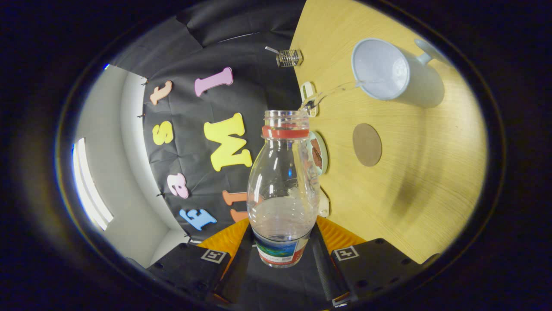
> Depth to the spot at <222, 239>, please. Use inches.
3.5 in
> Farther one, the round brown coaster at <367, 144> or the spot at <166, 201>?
the spot at <166, 201>
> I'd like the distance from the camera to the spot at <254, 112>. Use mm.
778 mm
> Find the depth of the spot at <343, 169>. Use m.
0.434 m
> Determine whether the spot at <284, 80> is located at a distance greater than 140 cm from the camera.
no
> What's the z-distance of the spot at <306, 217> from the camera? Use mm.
99 mm
